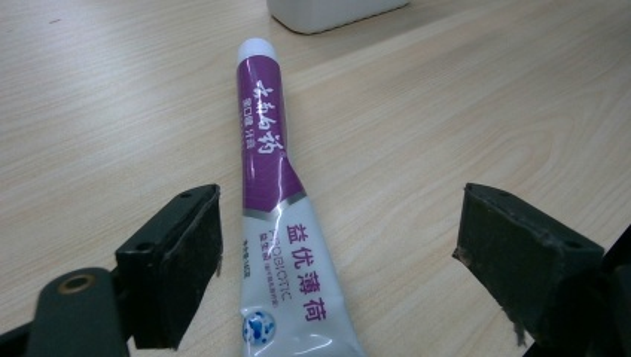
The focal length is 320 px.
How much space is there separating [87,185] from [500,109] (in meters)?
0.27

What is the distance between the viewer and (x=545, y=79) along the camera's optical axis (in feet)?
0.83

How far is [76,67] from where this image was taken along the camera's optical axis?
0.784ft

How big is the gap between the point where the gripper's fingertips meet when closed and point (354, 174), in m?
0.07

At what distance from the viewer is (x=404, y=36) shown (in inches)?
11.28

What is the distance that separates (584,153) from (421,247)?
13.6 cm

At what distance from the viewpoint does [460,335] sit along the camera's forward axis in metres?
0.13

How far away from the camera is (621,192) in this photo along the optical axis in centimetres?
18.4

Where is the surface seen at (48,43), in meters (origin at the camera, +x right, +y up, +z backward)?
(-0.215, 0.108, -0.257)

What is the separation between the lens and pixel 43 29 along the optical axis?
27.1cm

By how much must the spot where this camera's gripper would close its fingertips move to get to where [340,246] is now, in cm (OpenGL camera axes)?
(0.2, -2.5, -4.3)

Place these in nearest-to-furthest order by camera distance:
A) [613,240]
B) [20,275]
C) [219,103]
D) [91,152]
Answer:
[20,275] < [613,240] < [91,152] < [219,103]

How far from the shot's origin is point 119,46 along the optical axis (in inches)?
10.16

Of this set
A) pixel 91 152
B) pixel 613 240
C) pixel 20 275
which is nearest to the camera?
pixel 20 275

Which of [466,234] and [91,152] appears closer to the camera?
[466,234]

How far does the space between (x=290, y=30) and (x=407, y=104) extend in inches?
5.14

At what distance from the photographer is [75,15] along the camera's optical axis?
288 mm

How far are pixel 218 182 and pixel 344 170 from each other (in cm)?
7.1

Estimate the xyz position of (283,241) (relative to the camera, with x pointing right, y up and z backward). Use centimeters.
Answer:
(-1.3, -2.6, -13.2)

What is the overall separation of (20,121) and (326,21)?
230mm

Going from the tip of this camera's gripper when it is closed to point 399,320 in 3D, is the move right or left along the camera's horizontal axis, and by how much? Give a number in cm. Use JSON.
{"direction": "right", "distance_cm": 2.6}

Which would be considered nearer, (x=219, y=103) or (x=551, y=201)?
(x=551, y=201)

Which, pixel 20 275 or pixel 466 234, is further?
pixel 20 275

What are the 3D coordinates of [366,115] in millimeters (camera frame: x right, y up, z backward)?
(34, 43, -218)

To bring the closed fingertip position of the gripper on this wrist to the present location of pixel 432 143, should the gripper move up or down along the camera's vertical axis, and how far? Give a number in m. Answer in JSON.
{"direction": "up", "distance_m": 0.030}

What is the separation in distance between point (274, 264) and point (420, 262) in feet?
0.23

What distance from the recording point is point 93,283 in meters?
0.06
